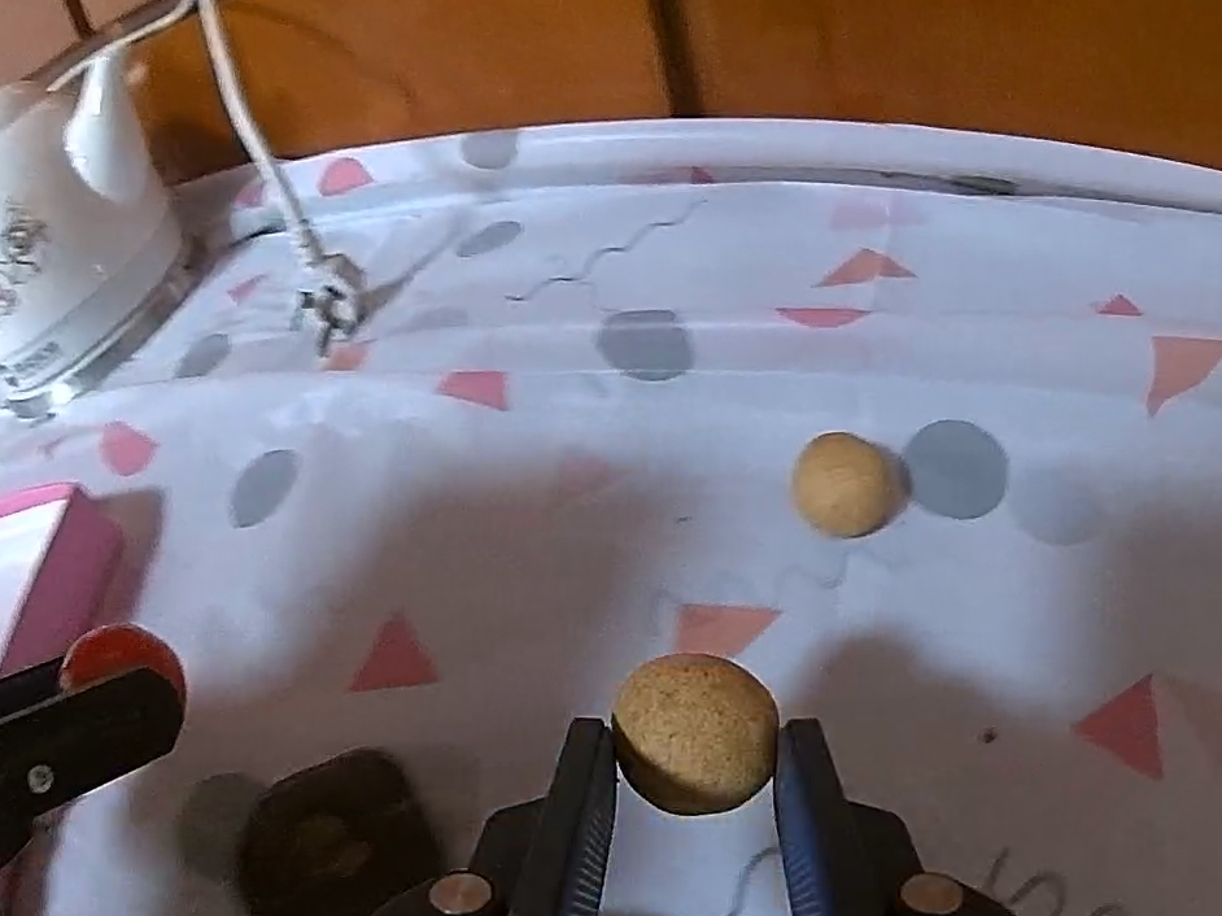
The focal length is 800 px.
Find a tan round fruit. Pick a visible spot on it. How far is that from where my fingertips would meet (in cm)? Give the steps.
Where the fingertips would meet: at (699, 748), depth ≈ 12.9 cm
Tan round fruit: at (694, 729), depth ≈ 11.5 cm
Ahead = object depth - fingertip depth = 11.5 - 12.9 = -1.4 cm
Right of the fingertips ≈ -0.1 cm
Down from the fingertips ≈ -0.7 cm
Straight-line distance = √(ahead² + right² + down²) = √((-1.4)² + (-0.1)² + (-0.7)²) = 1.6 cm
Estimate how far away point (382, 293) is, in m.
0.32
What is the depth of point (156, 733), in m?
0.13
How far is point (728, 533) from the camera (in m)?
0.21
